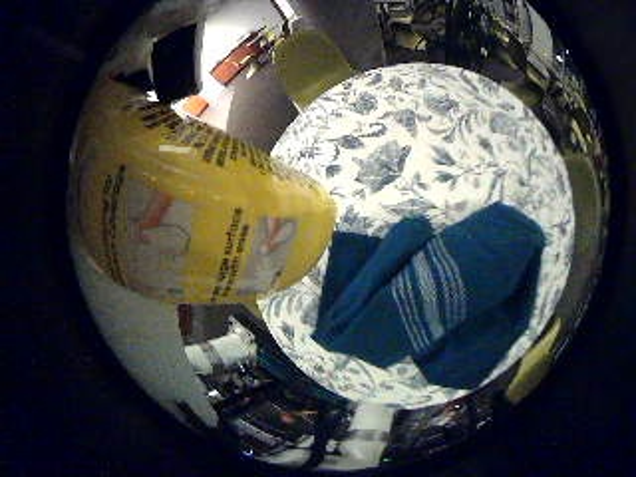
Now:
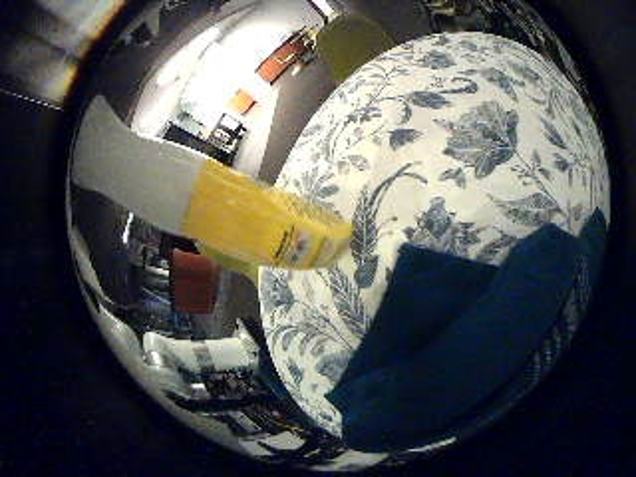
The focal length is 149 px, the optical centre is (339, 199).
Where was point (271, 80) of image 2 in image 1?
[225, 81]
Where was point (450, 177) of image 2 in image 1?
[357, 194]
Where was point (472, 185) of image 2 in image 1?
[369, 198]
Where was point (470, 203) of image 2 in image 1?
[368, 207]
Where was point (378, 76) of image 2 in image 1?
[321, 118]
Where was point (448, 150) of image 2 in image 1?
[357, 178]
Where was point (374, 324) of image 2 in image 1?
[326, 276]
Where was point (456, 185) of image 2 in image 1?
[360, 198]
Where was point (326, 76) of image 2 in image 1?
[281, 80]
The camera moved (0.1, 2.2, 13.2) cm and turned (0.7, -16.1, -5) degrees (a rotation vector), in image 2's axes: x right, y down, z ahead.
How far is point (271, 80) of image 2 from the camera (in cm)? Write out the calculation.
Same point in image 1: (225, 81)
Lens distortion: too large to triangulate
Depth ≈ 321.5 cm
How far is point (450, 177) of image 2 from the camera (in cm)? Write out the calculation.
Same point in image 1: (357, 194)
Lens distortion: too large to triangulate
Depth ≈ 12.4 cm
